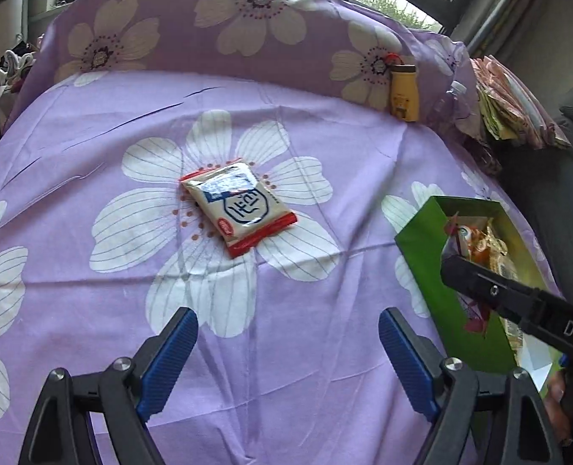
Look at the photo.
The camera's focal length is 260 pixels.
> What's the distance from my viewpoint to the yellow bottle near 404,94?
~49.2 cm.
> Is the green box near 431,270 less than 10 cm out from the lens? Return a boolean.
False
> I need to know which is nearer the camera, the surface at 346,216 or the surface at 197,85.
The surface at 346,216.
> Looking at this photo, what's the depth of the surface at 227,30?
~37.1 cm.
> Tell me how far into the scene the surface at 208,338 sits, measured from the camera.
~16.2 cm.
